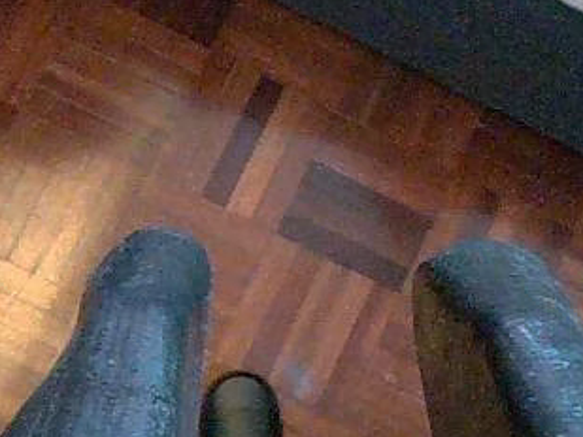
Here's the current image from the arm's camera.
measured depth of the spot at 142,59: 70.4 cm
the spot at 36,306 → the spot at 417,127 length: 38.6 cm
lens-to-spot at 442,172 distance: 73.1 cm
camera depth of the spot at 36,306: 67.2 cm
